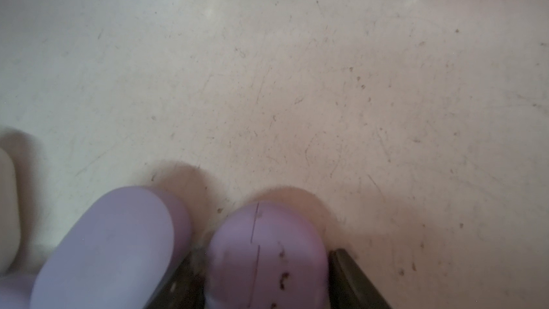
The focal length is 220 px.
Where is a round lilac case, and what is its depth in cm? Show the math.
Position in the image: (266, 291)
Endpoints: (207, 267), (327, 267)
Apparent size = 327 − 207 = 120 px
Actual size ≈ 4.6 cm
Distance = focal length × actual size ÷ apparent size = 220 × 4.6 ÷ 120 = 8.4 cm
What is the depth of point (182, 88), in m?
0.12
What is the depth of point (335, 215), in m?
0.10
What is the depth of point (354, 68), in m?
0.12
